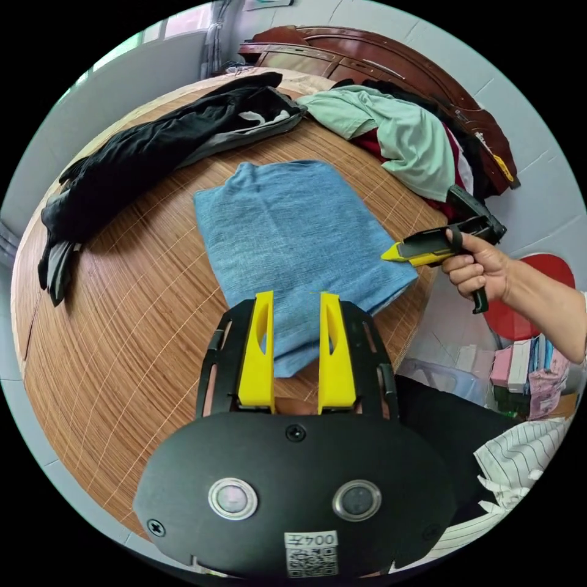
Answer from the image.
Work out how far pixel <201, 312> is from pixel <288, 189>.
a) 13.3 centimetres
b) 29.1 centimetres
b
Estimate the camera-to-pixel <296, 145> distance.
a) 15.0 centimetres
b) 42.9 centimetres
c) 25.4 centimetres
b
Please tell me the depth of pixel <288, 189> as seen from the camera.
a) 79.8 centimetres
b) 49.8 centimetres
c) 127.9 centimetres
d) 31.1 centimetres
d
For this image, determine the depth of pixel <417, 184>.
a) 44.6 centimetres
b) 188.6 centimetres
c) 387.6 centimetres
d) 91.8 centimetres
a
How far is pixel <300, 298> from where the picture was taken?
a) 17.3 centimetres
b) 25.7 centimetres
b
